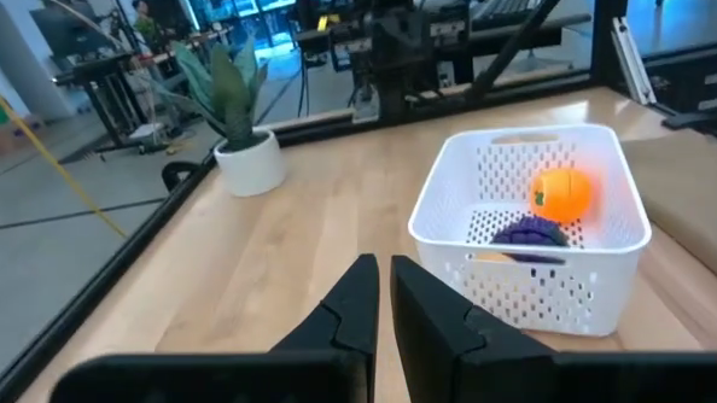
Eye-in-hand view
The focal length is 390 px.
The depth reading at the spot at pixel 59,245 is 2.553 meters.
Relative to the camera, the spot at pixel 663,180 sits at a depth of 0.384 meters.
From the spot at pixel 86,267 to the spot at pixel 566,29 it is 2.600 meters.
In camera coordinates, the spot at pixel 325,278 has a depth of 0.395 meters.
